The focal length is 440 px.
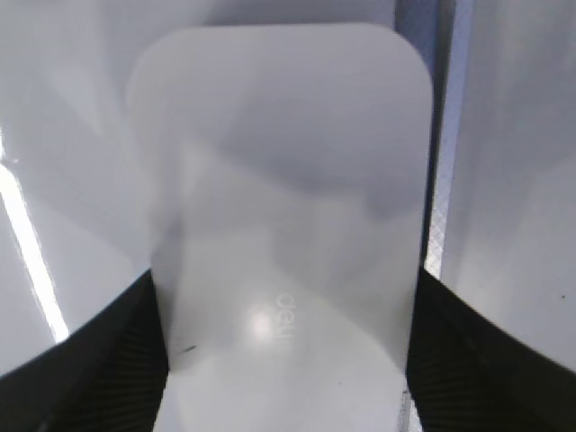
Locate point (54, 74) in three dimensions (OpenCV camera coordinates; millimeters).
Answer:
(-60, -32, 112)

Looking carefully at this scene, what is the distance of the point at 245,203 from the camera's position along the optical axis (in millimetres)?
97

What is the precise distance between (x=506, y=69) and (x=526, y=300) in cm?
8.1

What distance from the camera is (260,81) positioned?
8.9 centimetres

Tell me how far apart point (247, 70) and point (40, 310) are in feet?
0.359

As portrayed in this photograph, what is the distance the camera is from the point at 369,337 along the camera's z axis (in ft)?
0.359

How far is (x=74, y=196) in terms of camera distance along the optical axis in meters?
0.127

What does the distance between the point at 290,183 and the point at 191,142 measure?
2.3cm

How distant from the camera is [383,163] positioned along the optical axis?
95 millimetres

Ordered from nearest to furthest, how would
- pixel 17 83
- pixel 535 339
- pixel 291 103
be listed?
pixel 291 103 < pixel 17 83 < pixel 535 339

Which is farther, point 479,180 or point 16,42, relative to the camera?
point 479,180

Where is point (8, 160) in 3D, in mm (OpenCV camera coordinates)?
(-77, -11, 122)

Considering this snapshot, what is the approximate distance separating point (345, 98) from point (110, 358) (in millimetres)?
66

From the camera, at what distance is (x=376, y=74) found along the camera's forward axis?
0.295 ft

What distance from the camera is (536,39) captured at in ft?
0.380

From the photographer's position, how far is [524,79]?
0.120m

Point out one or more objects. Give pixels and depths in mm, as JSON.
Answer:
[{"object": "eraser", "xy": [288, 180], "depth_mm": 96}]

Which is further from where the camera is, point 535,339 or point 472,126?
point 535,339
